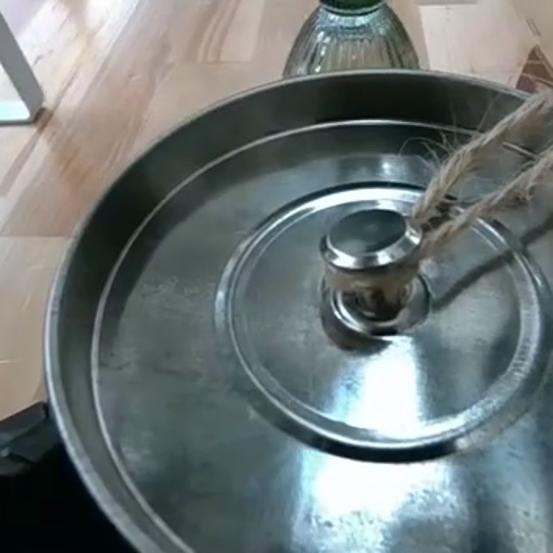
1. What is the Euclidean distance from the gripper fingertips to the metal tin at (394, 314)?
The fingertips are 21 mm from the metal tin at (394, 314).
